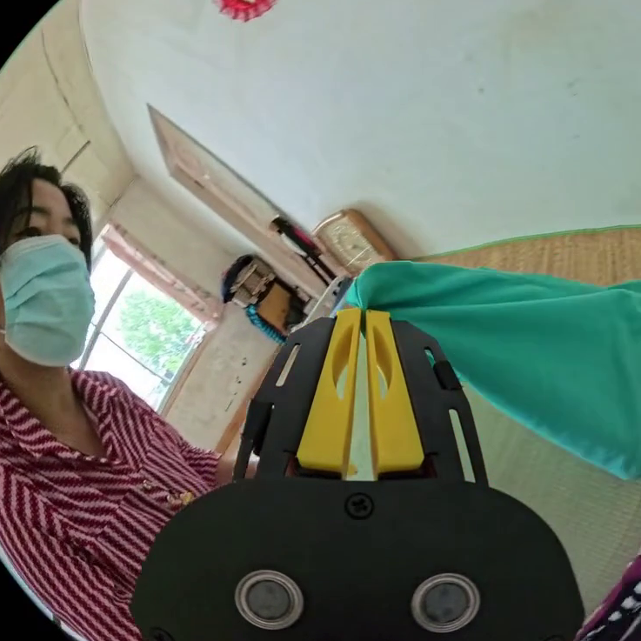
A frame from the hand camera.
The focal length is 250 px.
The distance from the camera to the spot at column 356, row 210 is 3.4 feet.
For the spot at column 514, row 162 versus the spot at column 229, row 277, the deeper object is the spot at column 229, row 277.
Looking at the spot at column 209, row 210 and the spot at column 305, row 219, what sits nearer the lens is the spot at column 305, row 219.
